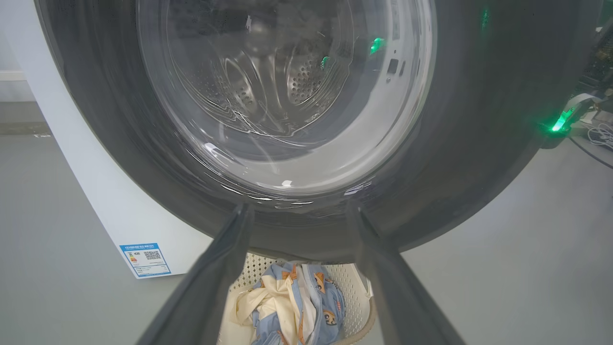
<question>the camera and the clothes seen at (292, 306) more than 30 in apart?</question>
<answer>no</answer>
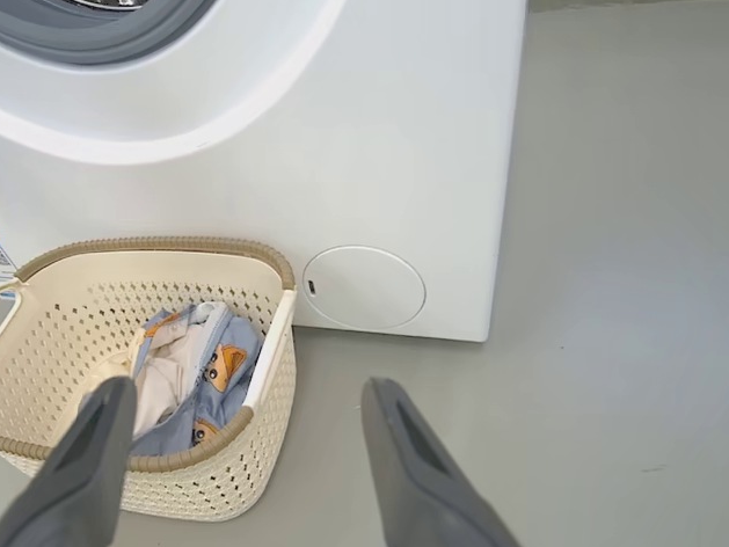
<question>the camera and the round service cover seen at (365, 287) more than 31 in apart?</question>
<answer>no</answer>
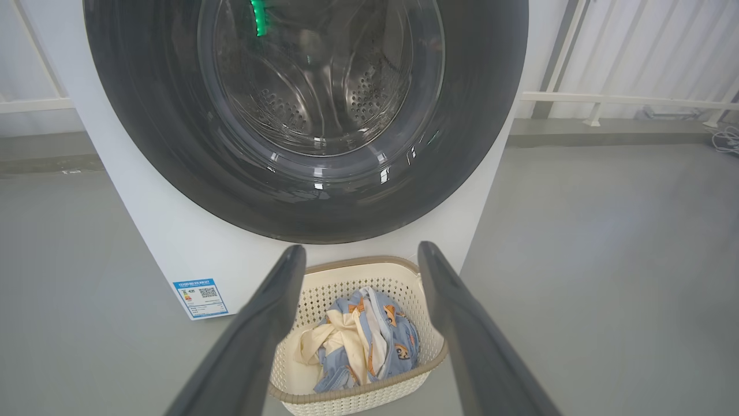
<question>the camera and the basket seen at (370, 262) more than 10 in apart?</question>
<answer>yes</answer>
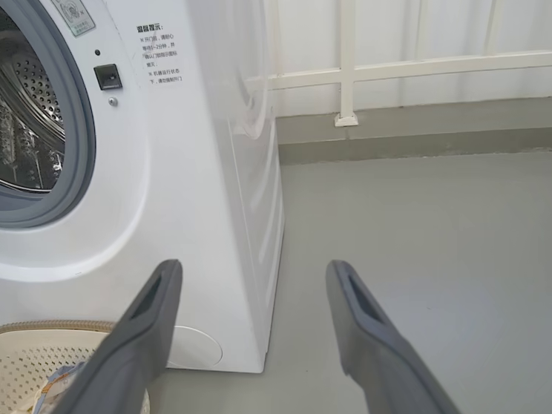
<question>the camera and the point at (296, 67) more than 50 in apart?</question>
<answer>no</answer>
